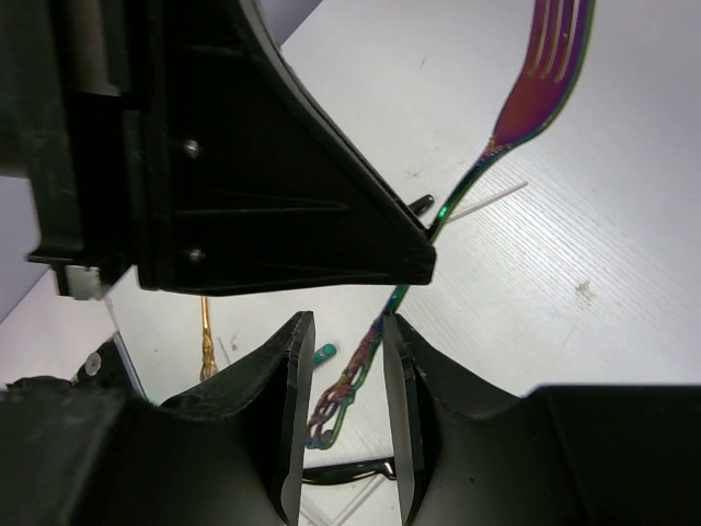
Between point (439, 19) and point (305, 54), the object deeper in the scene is point (305, 54).
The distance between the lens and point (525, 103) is 12.6 centimetres.
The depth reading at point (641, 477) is 3.0 centimetres.
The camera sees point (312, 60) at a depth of 54.6 centimetres.
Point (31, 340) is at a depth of 64.1 centimetres.
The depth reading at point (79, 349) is 59.2 centimetres.
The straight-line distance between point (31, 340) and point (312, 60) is 57.8 centimetres.
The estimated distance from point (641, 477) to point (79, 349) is 69.3 centimetres.
